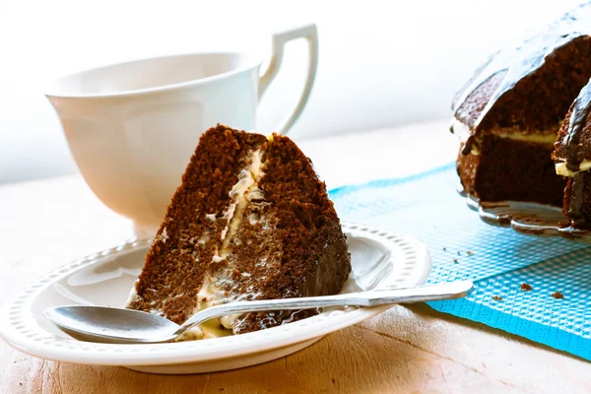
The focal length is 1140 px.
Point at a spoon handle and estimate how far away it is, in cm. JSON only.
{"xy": [337, 301], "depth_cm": 34.8}
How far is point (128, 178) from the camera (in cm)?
46.9
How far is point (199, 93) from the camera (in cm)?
45.3
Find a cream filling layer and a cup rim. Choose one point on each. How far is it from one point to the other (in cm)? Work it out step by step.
Cream filling layer: at (229, 232), depth ≈ 39.5 cm
Cup rim: at (61, 94), depth ≈ 45.8 cm
Difference across the image ≈ 8.9 cm
Depth difference = 45.8 - 39.5 = 6.3 cm
Straight-line distance = √(difference across the image² + depth difference²) = √(8.9² + 6.3²) = 10.9 cm
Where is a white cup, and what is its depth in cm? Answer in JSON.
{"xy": [163, 117], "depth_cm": 45.4}
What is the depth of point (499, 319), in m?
0.374
